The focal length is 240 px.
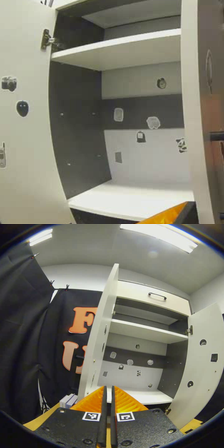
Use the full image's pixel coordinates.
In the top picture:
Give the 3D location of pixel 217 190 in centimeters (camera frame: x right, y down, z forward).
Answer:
(10.3, 9.6, 22.1)

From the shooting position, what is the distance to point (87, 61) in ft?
2.364

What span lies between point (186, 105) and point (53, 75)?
0.562 m

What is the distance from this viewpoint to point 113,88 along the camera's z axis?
89.8 cm

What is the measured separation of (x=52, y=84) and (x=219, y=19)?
1.646 feet

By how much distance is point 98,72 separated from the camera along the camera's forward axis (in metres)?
0.895

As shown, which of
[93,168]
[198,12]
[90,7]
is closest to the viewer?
[198,12]

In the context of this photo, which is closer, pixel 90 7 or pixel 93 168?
pixel 90 7

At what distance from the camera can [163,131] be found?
783 mm

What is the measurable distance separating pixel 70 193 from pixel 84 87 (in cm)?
38.3

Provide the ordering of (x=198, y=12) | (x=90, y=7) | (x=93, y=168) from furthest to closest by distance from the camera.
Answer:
(x=93, y=168), (x=90, y=7), (x=198, y=12)

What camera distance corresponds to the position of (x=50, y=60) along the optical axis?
67.4 cm

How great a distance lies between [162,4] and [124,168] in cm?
64.1

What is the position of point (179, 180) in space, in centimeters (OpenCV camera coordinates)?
(20.8, 25.9, 75.4)

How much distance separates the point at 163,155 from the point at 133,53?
0.396m

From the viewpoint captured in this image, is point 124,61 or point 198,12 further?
point 124,61

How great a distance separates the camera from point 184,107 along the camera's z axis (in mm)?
196

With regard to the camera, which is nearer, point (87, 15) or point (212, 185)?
point (212, 185)

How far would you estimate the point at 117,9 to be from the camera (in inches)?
26.85

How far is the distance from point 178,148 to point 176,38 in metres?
0.426

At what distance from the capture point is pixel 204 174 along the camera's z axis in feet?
0.619

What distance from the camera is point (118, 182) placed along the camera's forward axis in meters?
0.845

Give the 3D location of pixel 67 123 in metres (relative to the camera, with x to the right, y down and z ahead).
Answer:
(-0.143, 0.039, 0.739)
